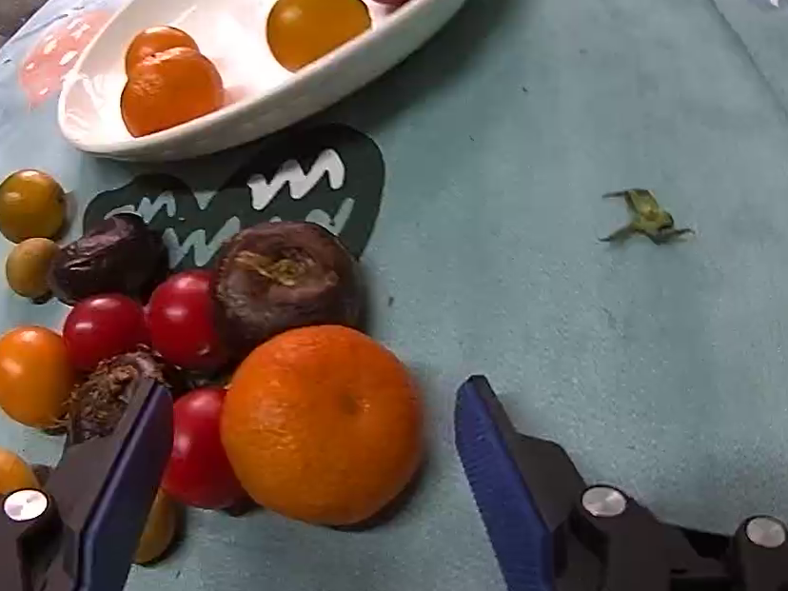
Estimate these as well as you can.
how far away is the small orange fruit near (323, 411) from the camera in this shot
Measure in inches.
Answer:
I'd say 4.4 inches.
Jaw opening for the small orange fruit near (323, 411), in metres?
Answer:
Around 0.043 metres, I'd say.
